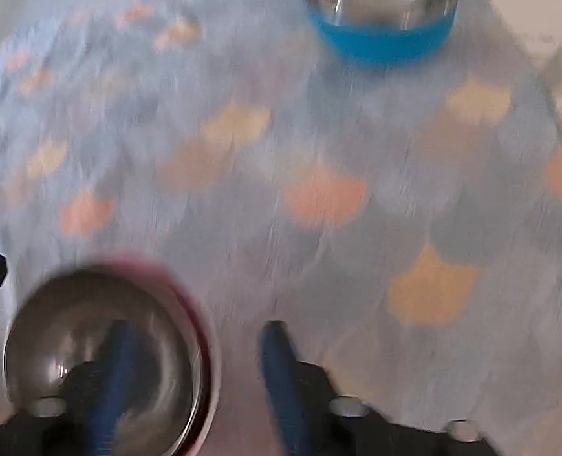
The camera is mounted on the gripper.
Prompt: I'd like the distance from the camera to the spot at (310, 56).
Response: 30.7 centimetres

Prompt: Less than 70 centimetres from the camera: is that where the spot at (337, 103) is? (Y/N)
Response: Y

Prompt: Of the spot at (441, 261) and the spot at (365, 8), which has the smaller depth?
Response: The spot at (441, 261)

Prompt: Estimate the distance that separates the spot at (202, 198) and the spot at (337, 103).
Response: 12.2 centimetres

Prompt: Would you say the spot at (121, 341) sits under 20 centimetres away from the camera? (Y/N)
Response: Y

Prompt: How far off is the spot at (202, 198) from whoever took this picture?
Response: 27.8 centimetres

Prompt: How far does the spot at (250, 326) lie from the point of view of this shot?
Response: 23.9 centimetres

